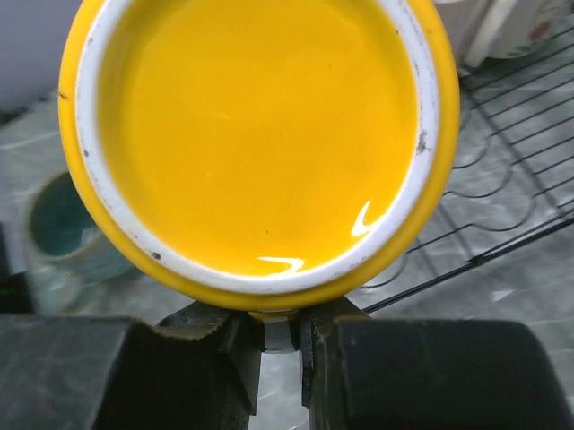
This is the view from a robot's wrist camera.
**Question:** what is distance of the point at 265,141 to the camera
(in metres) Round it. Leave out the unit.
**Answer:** 0.08

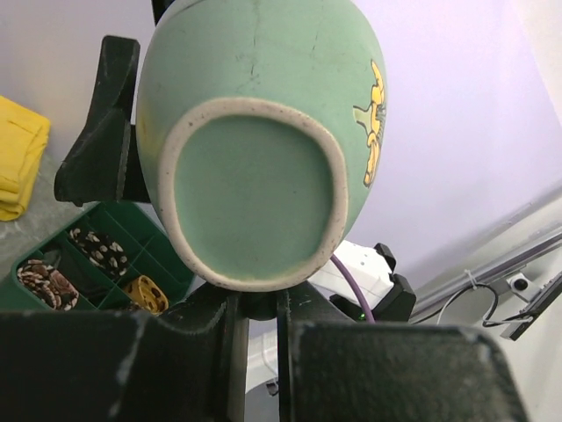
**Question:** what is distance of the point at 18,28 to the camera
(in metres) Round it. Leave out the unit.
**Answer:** 0.64

